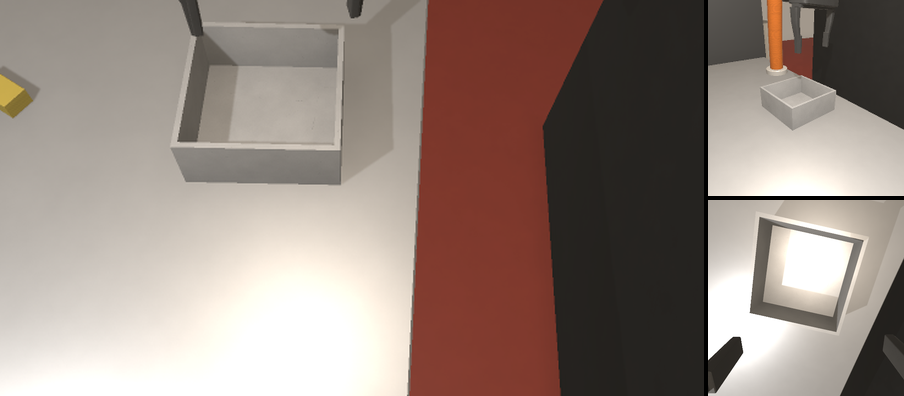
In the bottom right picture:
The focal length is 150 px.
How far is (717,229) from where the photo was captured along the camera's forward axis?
10.17 inches

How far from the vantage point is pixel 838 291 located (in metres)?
0.269

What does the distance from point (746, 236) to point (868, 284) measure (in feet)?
0.749

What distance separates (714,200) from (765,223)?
0.108 metres

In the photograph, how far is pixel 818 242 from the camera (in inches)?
9.76

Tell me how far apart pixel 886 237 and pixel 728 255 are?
27.2cm

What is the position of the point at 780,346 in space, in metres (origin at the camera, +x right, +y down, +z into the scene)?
(-0.052, 0.101, 0.314)

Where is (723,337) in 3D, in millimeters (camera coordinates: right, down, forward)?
(-171, 82, 318)

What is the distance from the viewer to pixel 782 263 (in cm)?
26.3

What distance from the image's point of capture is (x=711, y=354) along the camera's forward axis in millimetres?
334

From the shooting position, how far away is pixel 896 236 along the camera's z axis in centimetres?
23.9

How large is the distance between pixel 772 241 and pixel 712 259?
11.5cm

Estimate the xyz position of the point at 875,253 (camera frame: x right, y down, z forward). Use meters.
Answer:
(0.118, -0.075, 0.248)

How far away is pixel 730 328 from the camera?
311 millimetres

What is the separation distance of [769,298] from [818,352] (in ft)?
0.490

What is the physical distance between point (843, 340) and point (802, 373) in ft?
0.395

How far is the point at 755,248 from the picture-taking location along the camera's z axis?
0.666 ft

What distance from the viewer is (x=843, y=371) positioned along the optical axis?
320mm
